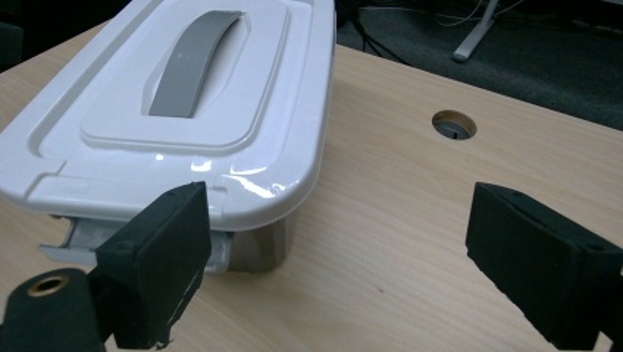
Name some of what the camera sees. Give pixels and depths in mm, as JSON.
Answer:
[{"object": "grey latch", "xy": [80, 239], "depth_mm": 157}]

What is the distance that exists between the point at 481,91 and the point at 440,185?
0.17 metres

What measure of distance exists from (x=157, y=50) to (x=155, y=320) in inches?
8.16

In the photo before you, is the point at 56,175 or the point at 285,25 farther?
the point at 285,25

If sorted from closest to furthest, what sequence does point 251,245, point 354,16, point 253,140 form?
point 253,140 → point 251,245 → point 354,16

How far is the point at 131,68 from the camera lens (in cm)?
20.9

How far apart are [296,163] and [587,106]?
172.2 cm

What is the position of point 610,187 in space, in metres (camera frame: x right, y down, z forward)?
(0.297, 0.011, 0.315)

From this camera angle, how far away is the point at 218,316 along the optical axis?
0.787 feet

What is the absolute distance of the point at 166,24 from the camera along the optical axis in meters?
0.24

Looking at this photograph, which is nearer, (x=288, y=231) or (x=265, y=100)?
(x=265, y=100)

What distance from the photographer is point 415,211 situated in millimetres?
296

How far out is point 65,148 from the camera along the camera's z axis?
17.2 cm

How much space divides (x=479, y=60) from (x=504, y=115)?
1.42 metres

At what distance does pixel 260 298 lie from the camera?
0.25 metres

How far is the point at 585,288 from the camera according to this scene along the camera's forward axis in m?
0.06

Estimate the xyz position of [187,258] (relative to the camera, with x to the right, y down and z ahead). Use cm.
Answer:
(-3.1, 2.1, 8.1)

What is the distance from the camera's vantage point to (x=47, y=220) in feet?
0.95
